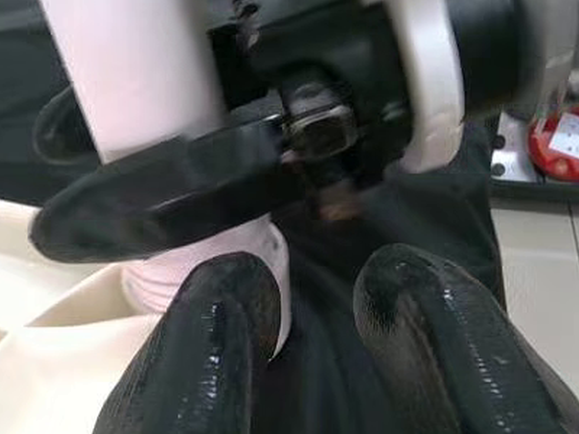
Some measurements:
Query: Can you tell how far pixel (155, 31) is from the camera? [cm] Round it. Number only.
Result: 14
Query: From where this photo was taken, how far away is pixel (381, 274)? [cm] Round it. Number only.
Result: 9
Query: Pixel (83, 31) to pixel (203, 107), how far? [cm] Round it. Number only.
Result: 3
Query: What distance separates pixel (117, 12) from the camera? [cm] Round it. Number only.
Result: 14
